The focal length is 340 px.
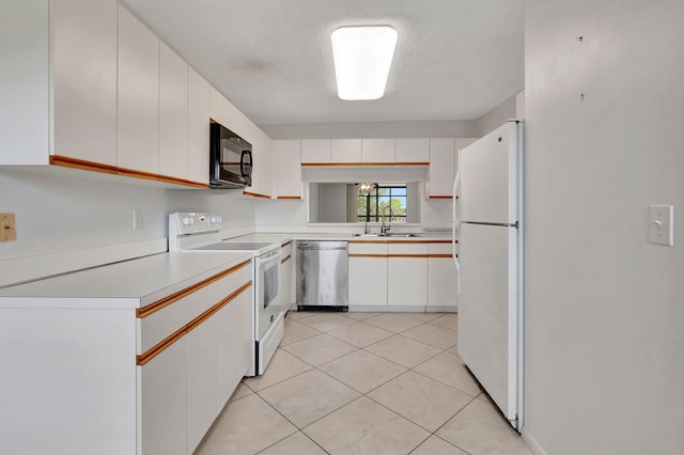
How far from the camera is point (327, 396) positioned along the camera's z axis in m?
2.12

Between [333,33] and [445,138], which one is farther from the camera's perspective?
[445,138]

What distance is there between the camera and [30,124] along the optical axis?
3.70 ft

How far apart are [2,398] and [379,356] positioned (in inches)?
86.9

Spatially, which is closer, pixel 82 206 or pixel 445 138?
pixel 82 206

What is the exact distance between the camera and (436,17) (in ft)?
6.84

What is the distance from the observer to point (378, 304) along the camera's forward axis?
3.90m

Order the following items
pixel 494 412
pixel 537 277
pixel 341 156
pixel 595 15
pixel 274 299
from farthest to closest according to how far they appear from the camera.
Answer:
pixel 341 156, pixel 274 299, pixel 494 412, pixel 537 277, pixel 595 15

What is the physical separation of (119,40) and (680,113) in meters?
2.01

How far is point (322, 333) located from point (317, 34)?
2.51 m

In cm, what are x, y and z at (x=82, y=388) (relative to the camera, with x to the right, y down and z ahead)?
(-84, 52, 109)

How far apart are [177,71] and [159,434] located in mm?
1827

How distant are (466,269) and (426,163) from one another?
201 cm

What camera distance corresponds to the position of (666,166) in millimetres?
951

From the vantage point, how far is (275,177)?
4199 mm

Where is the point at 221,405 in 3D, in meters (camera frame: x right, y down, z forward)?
(-0.64, 0.95, 1.80)

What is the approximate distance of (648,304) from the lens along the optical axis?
101 centimetres

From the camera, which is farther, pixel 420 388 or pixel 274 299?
pixel 274 299

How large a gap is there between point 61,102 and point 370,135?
364cm

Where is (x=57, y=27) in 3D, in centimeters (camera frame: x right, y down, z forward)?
(-96, -68, 113)

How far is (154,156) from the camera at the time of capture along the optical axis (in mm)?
1721

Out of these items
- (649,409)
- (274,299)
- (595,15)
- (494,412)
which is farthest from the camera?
(274,299)

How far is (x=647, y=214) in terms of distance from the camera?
3.32 ft
